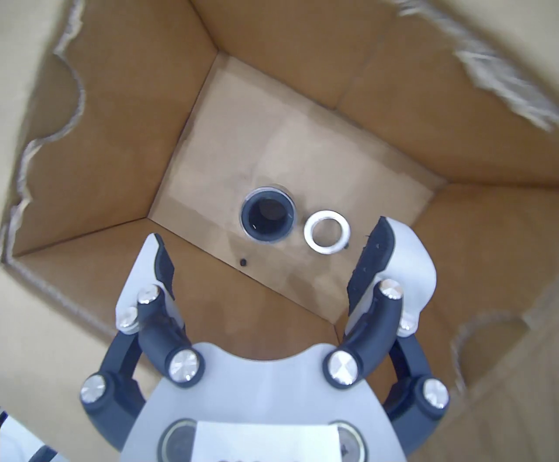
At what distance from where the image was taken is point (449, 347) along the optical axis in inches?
5.07

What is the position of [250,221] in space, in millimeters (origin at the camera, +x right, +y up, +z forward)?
(-19, 1, 190)

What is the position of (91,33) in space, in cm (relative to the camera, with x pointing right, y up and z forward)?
(-10.2, 10.9, 10.6)

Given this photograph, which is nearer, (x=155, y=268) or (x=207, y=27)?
(x=155, y=268)

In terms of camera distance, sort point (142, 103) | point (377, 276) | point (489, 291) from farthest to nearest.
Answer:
point (142, 103) > point (489, 291) > point (377, 276)

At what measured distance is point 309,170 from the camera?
0.770 feet

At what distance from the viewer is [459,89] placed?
95 mm

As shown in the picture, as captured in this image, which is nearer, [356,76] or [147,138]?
[356,76]

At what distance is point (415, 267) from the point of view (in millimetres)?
79

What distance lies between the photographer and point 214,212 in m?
0.258

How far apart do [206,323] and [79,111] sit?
18.4cm

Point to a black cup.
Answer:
(267, 217)

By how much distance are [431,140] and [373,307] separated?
160 millimetres

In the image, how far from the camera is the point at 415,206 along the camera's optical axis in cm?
23.0

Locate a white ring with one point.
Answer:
(327, 232)

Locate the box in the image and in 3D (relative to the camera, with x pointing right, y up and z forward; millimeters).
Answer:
(109,131), at (-126, 73, 159)

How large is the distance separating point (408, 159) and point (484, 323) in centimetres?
16.9

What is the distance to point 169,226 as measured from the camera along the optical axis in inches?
10.57

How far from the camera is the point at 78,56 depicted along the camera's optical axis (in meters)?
0.108

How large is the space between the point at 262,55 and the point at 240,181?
4.92 inches
